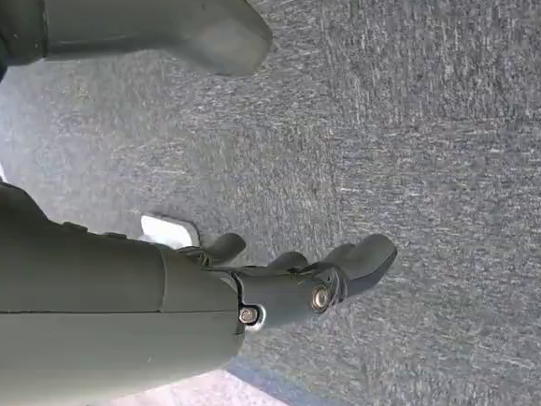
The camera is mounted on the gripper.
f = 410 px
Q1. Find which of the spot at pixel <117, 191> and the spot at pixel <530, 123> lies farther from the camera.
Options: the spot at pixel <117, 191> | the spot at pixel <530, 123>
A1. the spot at pixel <117, 191>

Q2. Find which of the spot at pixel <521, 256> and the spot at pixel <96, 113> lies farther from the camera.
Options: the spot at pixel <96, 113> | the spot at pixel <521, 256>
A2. the spot at pixel <96, 113>

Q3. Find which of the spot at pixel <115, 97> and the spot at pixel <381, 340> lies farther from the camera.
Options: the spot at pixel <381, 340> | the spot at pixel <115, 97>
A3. the spot at pixel <115, 97>

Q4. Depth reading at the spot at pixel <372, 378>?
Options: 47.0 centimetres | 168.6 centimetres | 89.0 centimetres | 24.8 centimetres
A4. 89.0 centimetres

